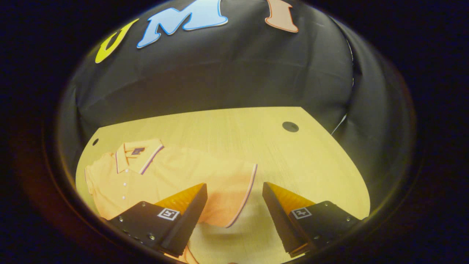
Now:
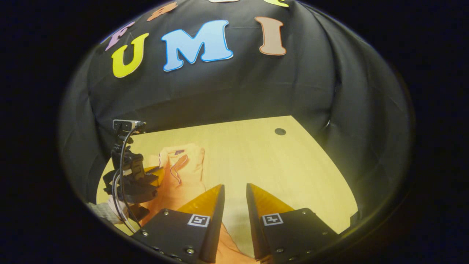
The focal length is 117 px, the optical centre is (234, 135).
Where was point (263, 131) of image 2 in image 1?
[266, 126]
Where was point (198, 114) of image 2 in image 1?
[172, 99]
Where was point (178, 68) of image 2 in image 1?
[153, 42]
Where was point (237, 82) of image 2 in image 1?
[229, 54]
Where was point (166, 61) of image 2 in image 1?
[142, 38]
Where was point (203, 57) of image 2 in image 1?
[185, 26]
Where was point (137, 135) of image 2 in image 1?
[110, 128]
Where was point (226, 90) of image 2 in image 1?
[212, 65]
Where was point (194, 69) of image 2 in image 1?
[171, 40]
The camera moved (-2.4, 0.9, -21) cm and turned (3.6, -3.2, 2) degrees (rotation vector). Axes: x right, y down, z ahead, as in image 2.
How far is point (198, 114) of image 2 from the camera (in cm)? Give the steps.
Same point in image 1: (172, 99)
Lens distortion: too large to triangulate
Depth by eye: about 63.3 cm
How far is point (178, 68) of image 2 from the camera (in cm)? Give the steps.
Same point in image 1: (153, 42)
Lens distortion: too large to triangulate
Depth by eye: about 47.4 cm
